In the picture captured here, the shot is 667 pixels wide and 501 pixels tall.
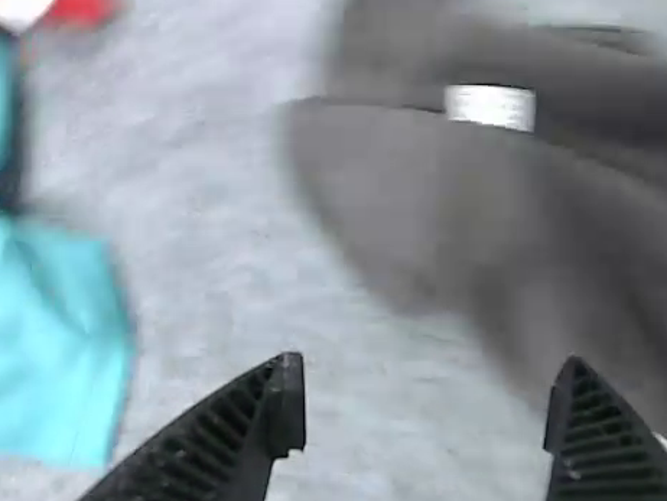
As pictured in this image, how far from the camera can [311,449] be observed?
0.253 metres

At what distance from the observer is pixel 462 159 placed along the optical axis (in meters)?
0.249

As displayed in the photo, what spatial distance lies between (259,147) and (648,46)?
0.511 ft

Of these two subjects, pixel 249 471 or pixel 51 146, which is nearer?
pixel 249 471

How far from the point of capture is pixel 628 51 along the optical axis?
0.257 m

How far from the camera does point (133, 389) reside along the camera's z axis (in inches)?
9.90

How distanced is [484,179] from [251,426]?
167mm

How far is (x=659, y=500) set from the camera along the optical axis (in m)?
0.087

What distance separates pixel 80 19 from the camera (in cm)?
25.4

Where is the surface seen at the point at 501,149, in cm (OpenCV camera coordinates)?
(6.3, -3.8, 24.8)

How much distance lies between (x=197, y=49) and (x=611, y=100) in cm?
15.9

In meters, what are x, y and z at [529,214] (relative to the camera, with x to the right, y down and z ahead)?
(0.073, -0.013, 0.247)

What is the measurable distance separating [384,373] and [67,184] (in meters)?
0.143

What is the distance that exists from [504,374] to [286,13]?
16.3 cm

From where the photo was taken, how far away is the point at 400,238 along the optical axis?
25.2cm

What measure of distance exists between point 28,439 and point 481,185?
0.637ft

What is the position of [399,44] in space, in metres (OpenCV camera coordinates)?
(0.025, -0.080, 0.257)

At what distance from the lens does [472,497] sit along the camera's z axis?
0.827 ft

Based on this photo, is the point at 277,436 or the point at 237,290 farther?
the point at 237,290

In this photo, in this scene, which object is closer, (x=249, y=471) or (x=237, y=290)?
(x=249, y=471)

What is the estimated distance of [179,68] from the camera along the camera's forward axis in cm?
25.5
